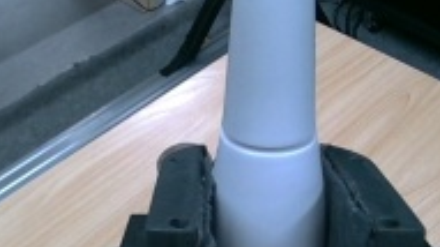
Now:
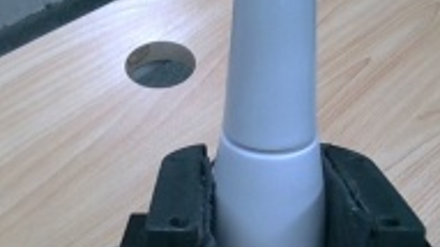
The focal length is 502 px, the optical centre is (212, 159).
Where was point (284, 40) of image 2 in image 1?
moved
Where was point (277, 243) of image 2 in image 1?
moved
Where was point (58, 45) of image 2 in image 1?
[103, 149]
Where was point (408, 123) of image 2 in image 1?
hidden
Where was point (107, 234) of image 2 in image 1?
out of view
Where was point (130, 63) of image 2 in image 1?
[160, 162]
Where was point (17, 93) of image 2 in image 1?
[75, 194]
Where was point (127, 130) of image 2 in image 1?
hidden
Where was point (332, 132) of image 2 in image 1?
hidden
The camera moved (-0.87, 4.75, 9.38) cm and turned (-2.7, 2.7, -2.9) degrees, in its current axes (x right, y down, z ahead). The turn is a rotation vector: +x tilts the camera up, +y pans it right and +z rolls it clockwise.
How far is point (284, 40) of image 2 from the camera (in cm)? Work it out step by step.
In image 1: it moved, so can't triangulate
Depth by eye ≈ 8.1 cm
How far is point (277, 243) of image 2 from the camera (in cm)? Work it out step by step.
In image 1: it moved, so can't triangulate
Depth by eye ≈ 8.9 cm
